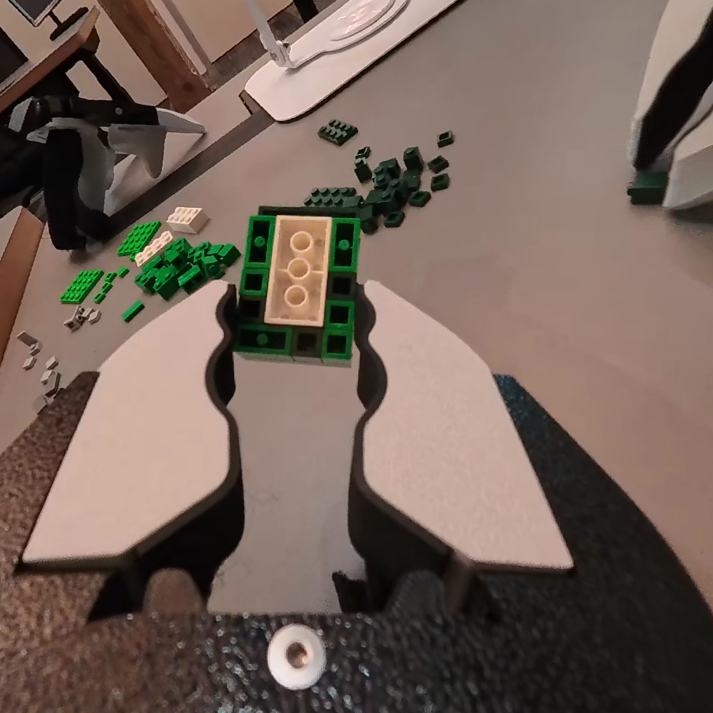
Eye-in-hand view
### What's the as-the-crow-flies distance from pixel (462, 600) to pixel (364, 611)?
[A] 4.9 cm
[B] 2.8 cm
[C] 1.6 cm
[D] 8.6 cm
D

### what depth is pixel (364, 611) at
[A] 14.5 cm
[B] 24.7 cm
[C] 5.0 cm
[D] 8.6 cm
A

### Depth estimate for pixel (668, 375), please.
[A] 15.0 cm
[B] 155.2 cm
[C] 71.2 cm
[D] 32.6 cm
A

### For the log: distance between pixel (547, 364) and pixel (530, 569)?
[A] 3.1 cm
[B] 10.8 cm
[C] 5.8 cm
B

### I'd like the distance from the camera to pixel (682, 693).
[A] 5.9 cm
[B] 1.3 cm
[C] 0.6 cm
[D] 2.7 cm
A

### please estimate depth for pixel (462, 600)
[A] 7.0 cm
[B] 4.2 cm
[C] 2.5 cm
A

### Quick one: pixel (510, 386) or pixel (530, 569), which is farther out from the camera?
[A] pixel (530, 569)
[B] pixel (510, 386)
B

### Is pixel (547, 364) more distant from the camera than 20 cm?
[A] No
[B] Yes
A

